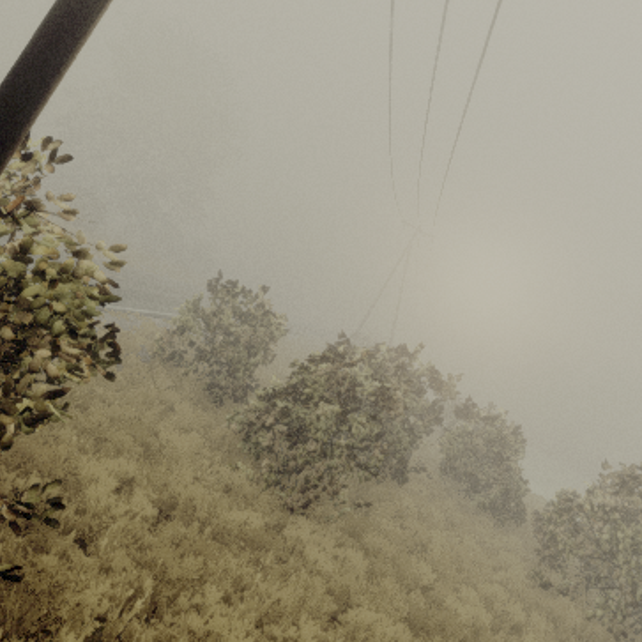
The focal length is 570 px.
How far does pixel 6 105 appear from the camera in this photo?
3641 mm

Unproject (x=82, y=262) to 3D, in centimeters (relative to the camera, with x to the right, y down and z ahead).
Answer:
(-181, -47, 455)

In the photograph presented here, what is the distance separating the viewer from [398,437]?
1376cm

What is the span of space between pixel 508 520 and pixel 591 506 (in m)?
5.17

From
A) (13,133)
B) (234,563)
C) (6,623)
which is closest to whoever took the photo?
(13,133)

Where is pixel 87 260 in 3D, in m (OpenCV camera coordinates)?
(-1.78, -0.49, 4.57)

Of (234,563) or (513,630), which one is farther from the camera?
(513,630)

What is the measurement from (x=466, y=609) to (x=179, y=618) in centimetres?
502

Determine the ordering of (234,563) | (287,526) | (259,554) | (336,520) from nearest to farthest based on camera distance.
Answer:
(234,563) < (259,554) < (287,526) < (336,520)

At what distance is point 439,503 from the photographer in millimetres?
14830

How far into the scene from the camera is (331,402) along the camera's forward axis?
10.9 meters

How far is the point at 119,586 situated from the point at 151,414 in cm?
463

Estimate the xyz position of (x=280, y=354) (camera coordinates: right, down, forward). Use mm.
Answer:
(-1843, 1534, 28705)

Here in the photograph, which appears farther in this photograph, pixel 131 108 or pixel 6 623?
pixel 131 108

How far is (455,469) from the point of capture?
17434 millimetres

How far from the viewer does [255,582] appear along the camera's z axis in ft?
24.0

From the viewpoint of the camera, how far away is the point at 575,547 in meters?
12.6

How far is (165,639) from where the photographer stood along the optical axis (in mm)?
6069

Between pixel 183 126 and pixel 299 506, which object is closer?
pixel 299 506
